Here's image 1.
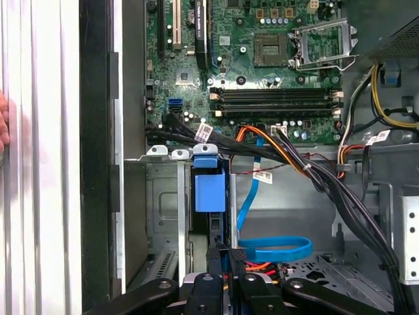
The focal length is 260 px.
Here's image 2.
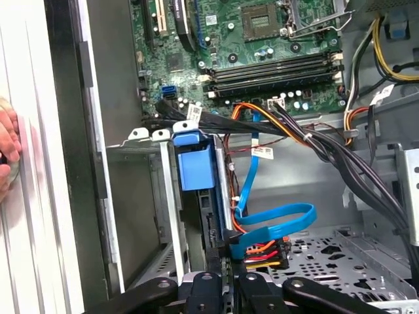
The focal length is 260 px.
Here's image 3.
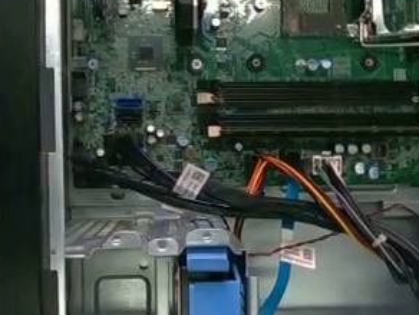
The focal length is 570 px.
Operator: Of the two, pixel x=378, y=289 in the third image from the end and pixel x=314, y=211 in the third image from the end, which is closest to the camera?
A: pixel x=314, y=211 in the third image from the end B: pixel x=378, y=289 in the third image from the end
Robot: B
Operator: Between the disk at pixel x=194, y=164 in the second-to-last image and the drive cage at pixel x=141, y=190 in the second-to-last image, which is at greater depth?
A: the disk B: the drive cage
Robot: B
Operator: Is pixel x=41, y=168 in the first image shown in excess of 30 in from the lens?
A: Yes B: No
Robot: B
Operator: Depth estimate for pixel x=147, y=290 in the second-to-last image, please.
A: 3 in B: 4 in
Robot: B
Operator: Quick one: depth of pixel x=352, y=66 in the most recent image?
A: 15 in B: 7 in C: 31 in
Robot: A
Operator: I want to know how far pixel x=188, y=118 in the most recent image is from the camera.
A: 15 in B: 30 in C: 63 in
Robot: A
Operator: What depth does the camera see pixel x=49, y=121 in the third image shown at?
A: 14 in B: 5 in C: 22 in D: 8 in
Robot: D
